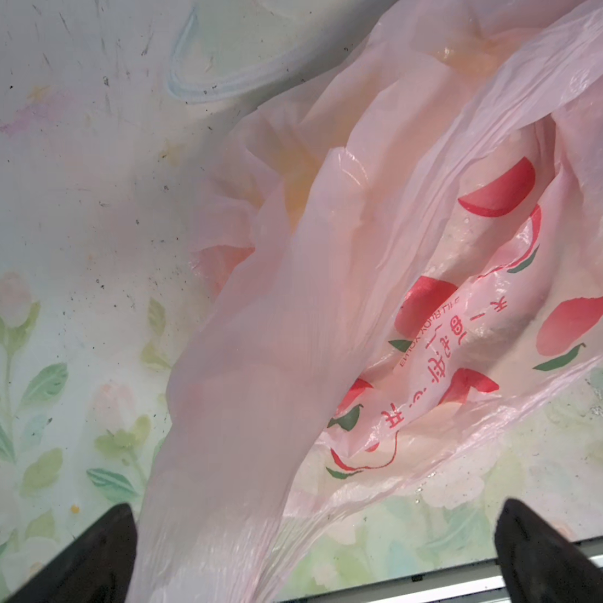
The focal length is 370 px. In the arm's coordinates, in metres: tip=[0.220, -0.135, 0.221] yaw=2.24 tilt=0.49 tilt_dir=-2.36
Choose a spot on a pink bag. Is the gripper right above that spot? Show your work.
Pink bag: pixel (472, 227)
Going straight down, the gripper lands at: (326, 375)
Gap right in the picture ≈ 0.109 m
Gap up in the picture ≈ 0.107 m
Picture right, in the arm's axes = (cos(yaw), sin(yaw)) = (cos(2.24), sin(2.24)) = (-0.620, 0.784)
Picture up, in the arm's axes = (-sin(yaw), cos(yaw)) = (-0.784, -0.620)
Move = gap right · picture right + gap up · picture up = 0.109 · (-0.620, 0.784) + 0.107 · (-0.784, -0.620) = (-0.151, 0.019) m
New position = tip + move = (0.220, -0.135) + (-0.151, 0.019) = (0.069, -0.116) m
Distance to move = √((-0.151)² + 0.019²) = 0.152 m
Lined up (within 0.02 m)? 0.152 ≥ 0.02, so no
